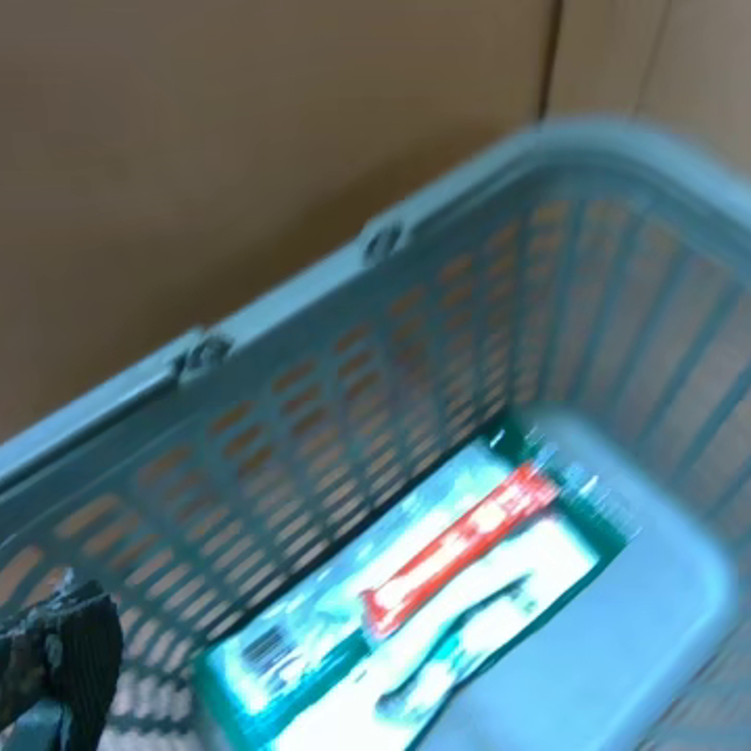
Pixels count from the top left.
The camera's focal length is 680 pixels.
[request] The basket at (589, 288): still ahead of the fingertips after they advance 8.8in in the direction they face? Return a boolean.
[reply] True
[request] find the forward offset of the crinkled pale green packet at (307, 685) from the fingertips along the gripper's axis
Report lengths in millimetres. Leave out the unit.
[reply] 227
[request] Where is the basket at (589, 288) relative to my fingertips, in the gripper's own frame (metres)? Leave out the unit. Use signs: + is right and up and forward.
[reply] 0.075, -0.069, 0.347
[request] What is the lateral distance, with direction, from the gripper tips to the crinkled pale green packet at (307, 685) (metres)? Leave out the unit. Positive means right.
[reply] -0.104
